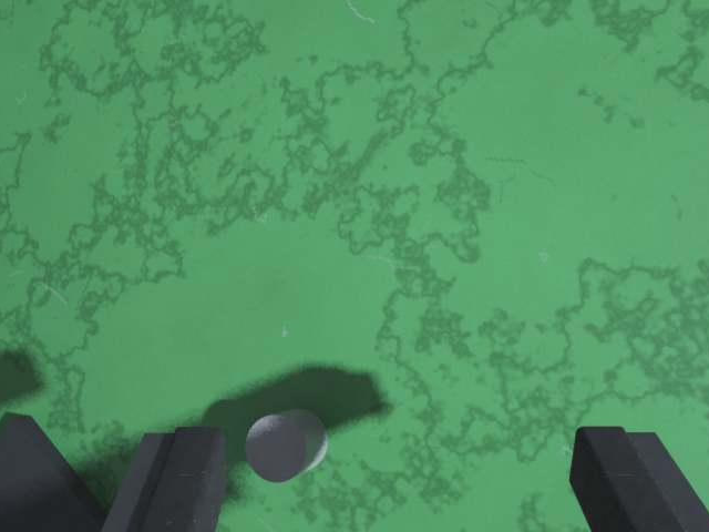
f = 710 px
camera range to the cap seen at (286, 444): 202 mm
measured distance the surface at (311, 187) to the cap seen at (286, 444): 80 mm
depth at the surface at (94, 150): 254 mm
